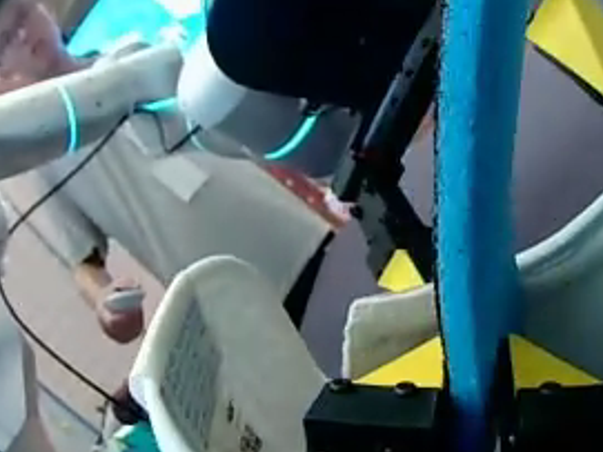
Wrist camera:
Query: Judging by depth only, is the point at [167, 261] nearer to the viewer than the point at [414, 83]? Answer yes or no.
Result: No.
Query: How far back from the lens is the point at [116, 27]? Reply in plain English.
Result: Along the camera's viewing axis, the point at [116, 27] is 142.9 cm out.
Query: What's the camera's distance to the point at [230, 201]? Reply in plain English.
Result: The point at [230, 201] has a depth from the camera of 94.2 cm.
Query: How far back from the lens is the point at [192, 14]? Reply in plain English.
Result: From the viewpoint of this photo, the point at [192, 14] is 141.4 cm away.
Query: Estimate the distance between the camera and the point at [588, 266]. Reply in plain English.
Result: From the lens, the point at [588, 266] is about 10.4 cm away.
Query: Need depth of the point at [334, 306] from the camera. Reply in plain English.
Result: In camera coordinates, the point at [334, 306] has a depth of 63.5 cm.
